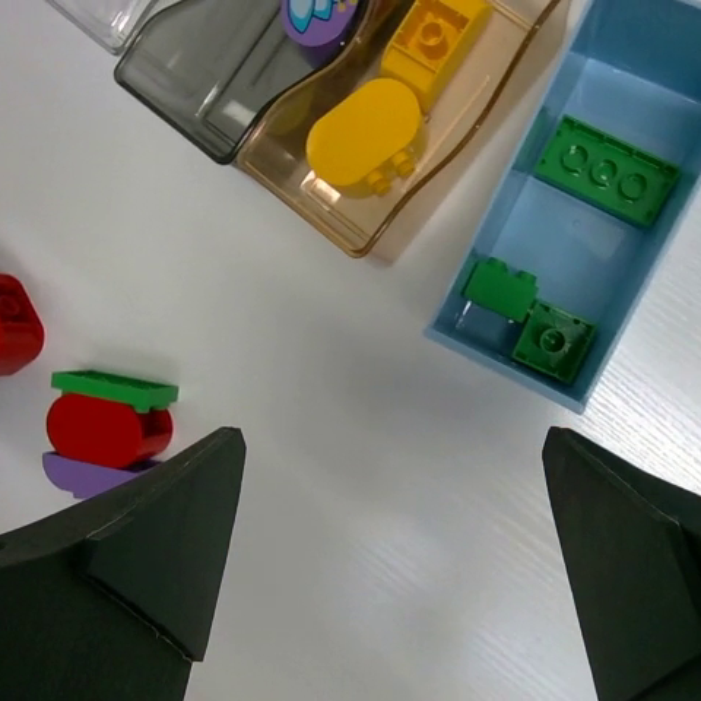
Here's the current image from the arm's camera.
The side offset from the fingertips to the purple lego at (86, 481) works out to 178 mm to the left.
To reach the light blue bin at (660, 73), the hand has to go right.
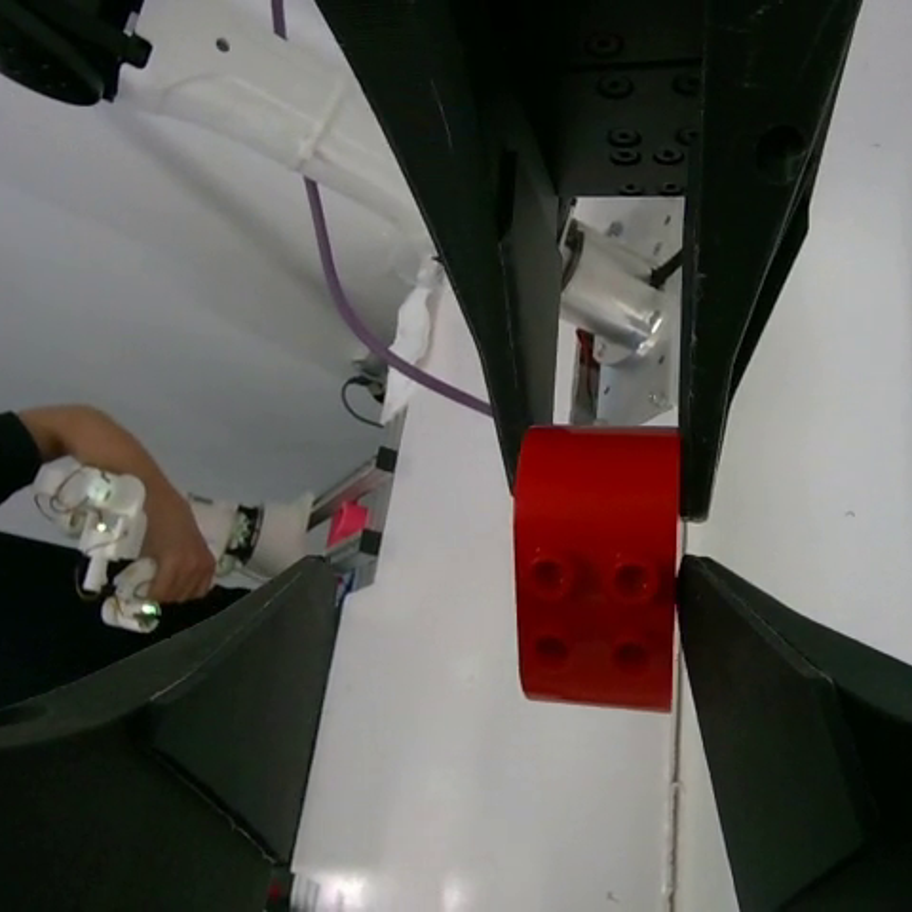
The side offset from the fingertips to the red plastic Lego brick at (595, 493) works out to 17 mm to the right.
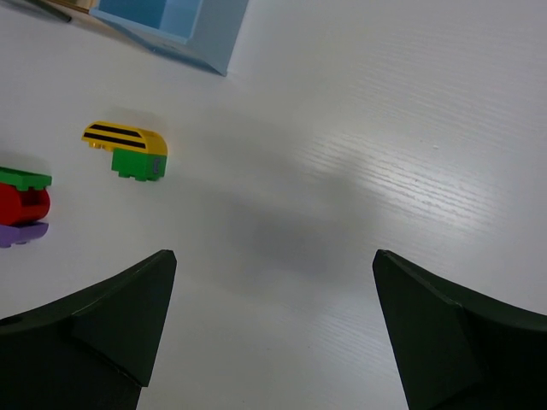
The side offset from the fingertips to the small green plastic brick at (145, 166) works out to 106 mm to the left.
